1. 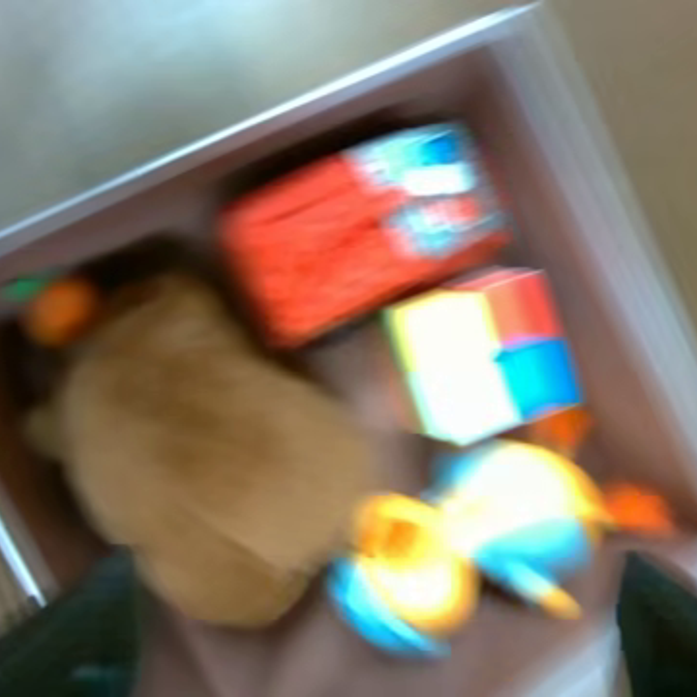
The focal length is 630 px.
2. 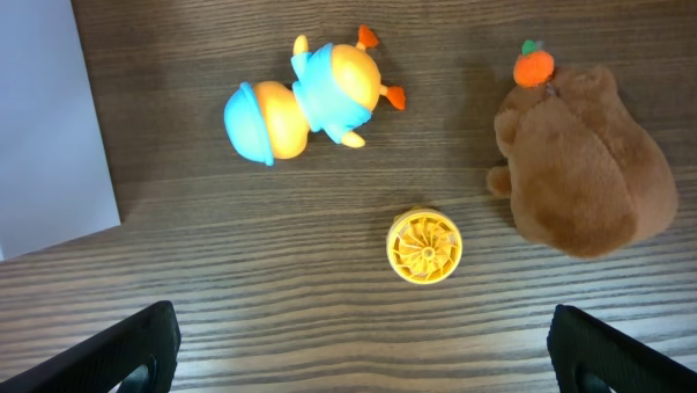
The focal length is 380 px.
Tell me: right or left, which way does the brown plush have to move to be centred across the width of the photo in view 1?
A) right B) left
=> A
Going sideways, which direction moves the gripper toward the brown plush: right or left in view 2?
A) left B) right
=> B
